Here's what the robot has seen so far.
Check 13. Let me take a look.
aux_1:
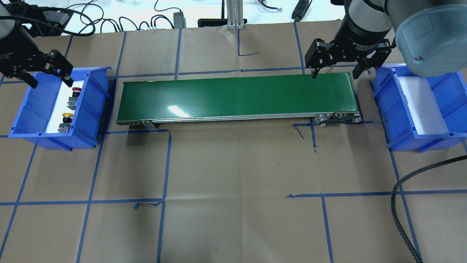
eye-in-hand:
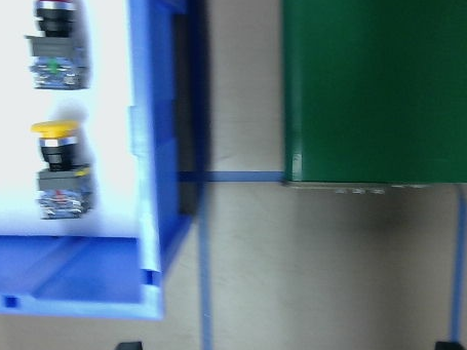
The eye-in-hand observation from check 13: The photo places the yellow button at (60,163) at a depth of 15.5 inches.
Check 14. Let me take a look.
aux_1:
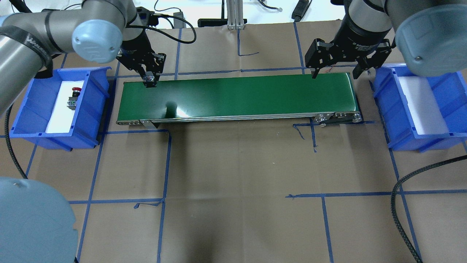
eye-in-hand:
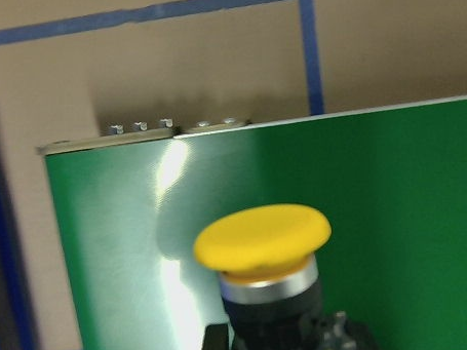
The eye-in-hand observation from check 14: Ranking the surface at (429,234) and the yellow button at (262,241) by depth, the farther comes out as the surface at (429,234).
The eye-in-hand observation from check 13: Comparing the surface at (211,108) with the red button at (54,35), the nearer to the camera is the red button at (54,35).
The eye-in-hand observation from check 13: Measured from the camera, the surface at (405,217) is 17.1 inches away.
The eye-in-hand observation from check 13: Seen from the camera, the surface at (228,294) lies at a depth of 18.2 inches.
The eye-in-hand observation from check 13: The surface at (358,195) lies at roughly 17.1 inches from the camera.
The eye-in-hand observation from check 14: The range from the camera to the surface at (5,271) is 14.5 inches.
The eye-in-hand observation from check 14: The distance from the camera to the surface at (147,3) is 12.8 inches.
